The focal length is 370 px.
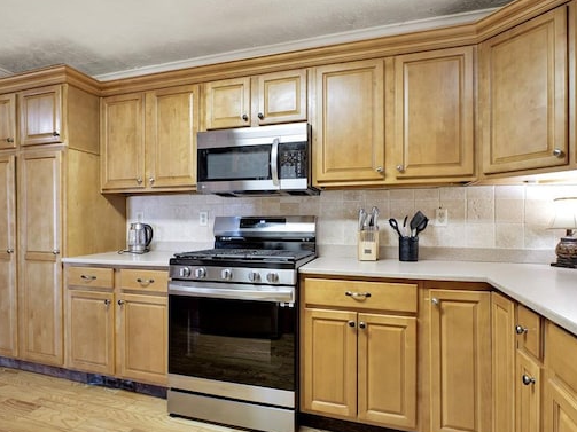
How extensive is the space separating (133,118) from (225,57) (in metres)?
0.83

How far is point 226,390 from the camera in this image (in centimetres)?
211

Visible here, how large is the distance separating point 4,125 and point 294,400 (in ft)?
9.39

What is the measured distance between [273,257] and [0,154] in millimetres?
2307

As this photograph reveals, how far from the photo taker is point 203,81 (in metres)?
2.53

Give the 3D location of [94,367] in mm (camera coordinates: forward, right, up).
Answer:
(2469, -1330, -1037)

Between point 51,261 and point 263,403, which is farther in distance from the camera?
point 51,261

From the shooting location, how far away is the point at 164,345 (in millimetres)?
2315

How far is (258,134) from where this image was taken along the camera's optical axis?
235cm

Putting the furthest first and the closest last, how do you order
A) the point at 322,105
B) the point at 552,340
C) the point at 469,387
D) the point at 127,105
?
1. the point at 127,105
2. the point at 322,105
3. the point at 469,387
4. the point at 552,340

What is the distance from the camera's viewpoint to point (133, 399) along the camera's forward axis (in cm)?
238

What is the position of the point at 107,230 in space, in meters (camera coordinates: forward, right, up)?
(2.90, -1.46, -0.12)

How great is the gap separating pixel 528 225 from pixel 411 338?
1.08 metres

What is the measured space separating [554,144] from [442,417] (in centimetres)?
140

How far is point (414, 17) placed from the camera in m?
2.32

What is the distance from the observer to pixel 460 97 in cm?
209

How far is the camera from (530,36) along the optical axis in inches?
71.5

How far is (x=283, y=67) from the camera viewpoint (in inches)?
92.7

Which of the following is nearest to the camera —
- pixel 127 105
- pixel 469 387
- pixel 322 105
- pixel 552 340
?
pixel 552 340

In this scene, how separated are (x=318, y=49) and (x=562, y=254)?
1800mm

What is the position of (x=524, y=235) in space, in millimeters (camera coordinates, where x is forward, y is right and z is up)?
(2315, 1429, -118)

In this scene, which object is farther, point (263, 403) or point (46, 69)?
point (46, 69)

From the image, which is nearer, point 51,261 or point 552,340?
point 552,340
